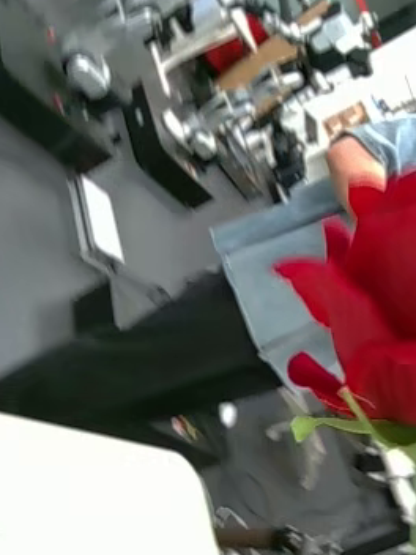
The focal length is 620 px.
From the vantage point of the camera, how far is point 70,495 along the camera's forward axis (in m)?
0.688

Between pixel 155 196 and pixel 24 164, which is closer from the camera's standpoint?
pixel 24 164

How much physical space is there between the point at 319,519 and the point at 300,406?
0.723m

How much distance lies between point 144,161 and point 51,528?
3.262 metres

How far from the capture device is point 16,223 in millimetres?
2287

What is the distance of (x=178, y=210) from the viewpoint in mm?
3987

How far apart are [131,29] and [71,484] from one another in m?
2.278

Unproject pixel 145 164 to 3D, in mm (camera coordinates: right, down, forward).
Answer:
(-367, -669, 3766)

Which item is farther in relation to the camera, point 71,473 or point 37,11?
point 37,11

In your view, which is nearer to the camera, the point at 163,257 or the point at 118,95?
the point at 118,95

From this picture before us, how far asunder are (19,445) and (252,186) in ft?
16.559

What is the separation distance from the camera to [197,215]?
14.066 ft

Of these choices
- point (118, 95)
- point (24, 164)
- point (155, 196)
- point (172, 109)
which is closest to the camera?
point (24, 164)

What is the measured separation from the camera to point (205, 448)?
2415 millimetres

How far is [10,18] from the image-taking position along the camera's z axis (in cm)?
257.8

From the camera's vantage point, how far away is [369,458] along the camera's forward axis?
11.824 feet

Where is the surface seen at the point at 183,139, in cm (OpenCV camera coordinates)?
(-15.5, -89.7, 411.6)

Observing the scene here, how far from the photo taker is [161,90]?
444.2 cm

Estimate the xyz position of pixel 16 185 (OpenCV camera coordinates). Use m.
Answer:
(-0.720, -0.346, 2.400)

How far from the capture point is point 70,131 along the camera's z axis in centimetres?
266.1

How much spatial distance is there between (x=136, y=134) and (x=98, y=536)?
3295mm

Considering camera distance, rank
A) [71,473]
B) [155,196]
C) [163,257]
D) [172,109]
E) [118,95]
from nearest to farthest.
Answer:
[71,473], [118,95], [163,257], [155,196], [172,109]

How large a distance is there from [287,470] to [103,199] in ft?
6.011
